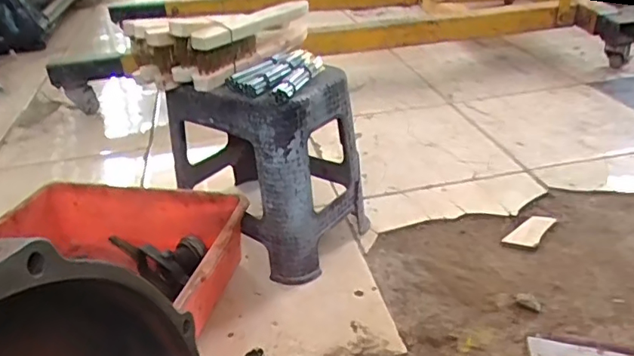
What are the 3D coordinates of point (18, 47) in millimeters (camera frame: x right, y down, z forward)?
(-1223, -537, 2226)

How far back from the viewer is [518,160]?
1.18 meters

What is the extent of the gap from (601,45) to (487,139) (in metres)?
0.71

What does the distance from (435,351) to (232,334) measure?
0.29 metres

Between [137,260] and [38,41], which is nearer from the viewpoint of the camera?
[137,260]

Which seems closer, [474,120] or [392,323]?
[392,323]

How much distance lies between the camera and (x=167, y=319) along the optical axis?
35.9 cm

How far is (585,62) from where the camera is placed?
5.501 feet

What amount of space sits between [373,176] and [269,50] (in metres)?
0.38

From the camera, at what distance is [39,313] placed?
1.038 ft

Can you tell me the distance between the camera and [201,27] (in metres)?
0.80

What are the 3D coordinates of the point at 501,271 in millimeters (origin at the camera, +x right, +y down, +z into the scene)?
(297, 151, 873)

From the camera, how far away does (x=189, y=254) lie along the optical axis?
0.88m

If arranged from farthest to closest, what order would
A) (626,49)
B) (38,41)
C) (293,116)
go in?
1. (38,41)
2. (626,49)
3. (293,116)

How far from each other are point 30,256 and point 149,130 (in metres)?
1.29

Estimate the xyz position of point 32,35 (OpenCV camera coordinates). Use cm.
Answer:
(-117.2, -58.7, 224.0)

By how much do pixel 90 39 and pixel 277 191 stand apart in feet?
6.33

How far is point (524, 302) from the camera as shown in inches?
31.54

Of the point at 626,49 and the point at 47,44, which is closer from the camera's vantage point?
the point at 626,49

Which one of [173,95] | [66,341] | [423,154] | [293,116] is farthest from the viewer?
[423,154]

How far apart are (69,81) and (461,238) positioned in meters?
1.18

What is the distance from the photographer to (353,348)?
29.73 inches

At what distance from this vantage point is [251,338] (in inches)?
30.65
